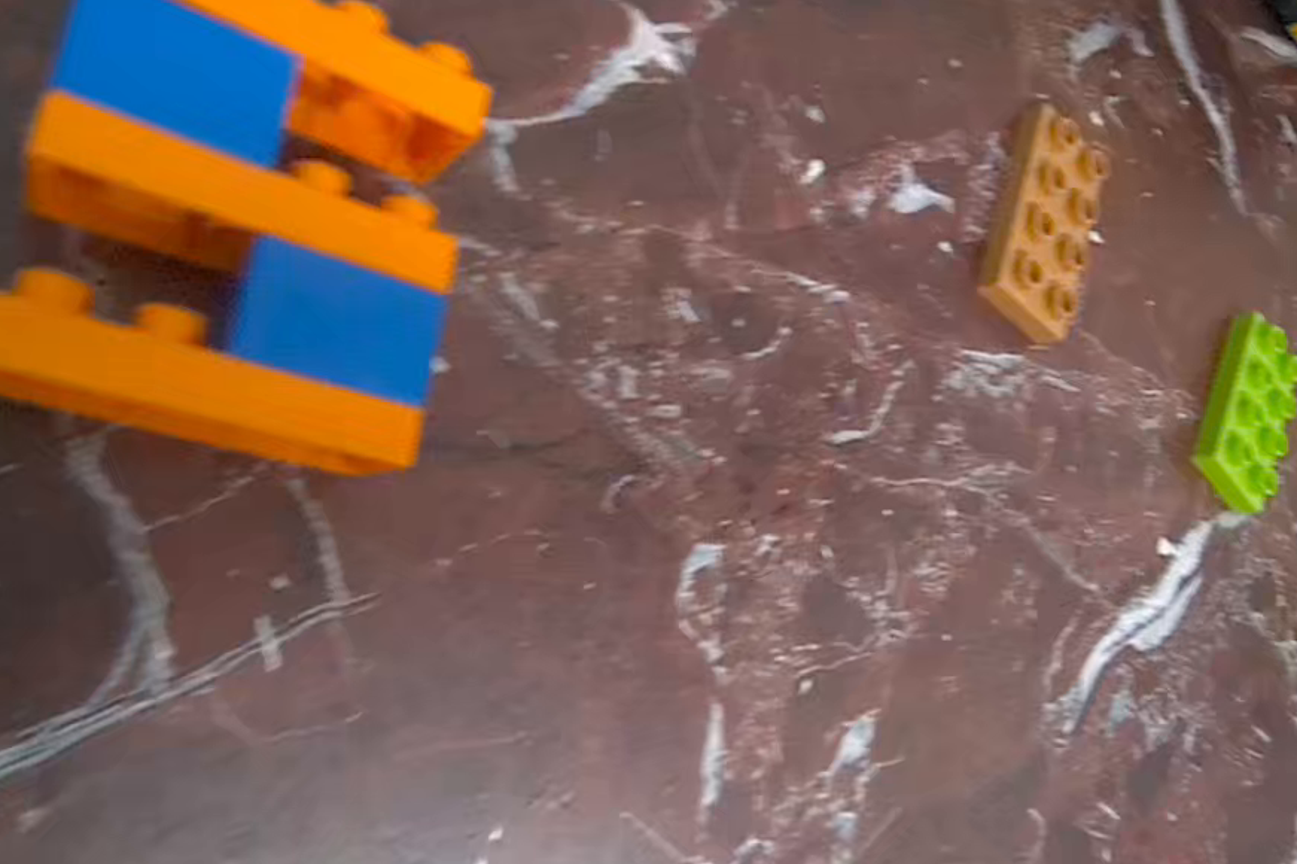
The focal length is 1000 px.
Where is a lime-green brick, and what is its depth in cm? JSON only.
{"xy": [1250, 405], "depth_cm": 35.3}
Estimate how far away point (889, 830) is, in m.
0.257
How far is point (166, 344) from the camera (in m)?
0.149
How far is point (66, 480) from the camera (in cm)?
16.7
